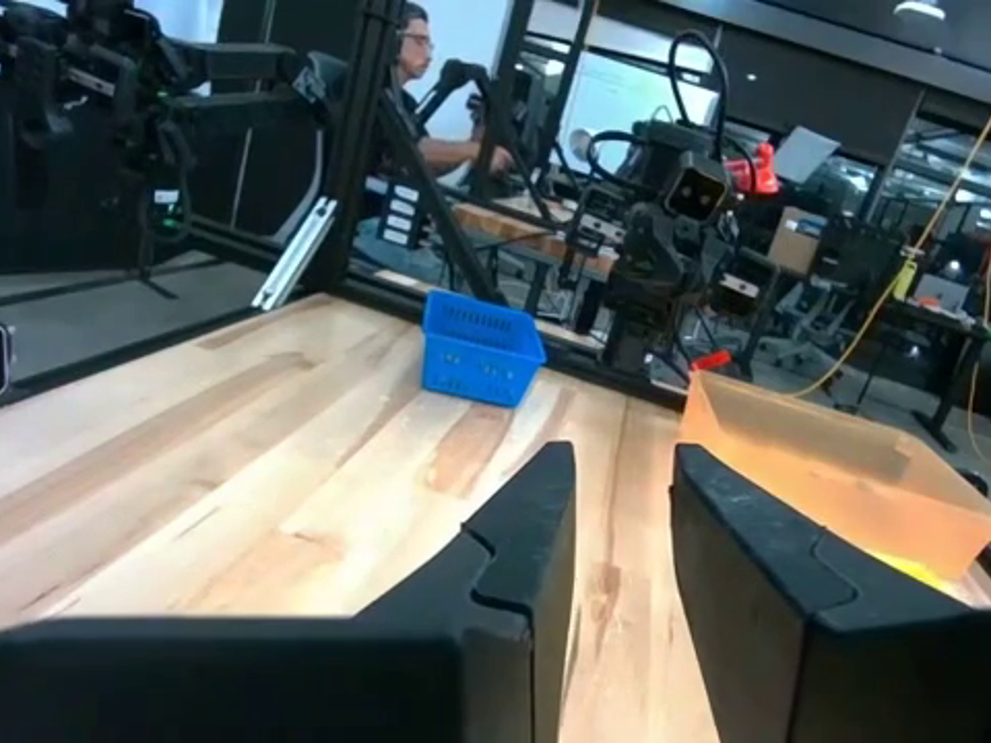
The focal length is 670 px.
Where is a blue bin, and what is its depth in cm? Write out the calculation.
Pixel: (486, 360)
Edges: (426, 338), (539, 366)
Span in the image = sqrt((539 - 426)^2 + (366 - 338)^2) = 116 px
True span ≈ 10.2 cm
Depth = focal length * true span / span in the image = 670 * 10.2 / 116 = 58.9 cm
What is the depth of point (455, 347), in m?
0.590
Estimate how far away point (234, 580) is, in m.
0.324
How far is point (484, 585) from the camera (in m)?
0.063
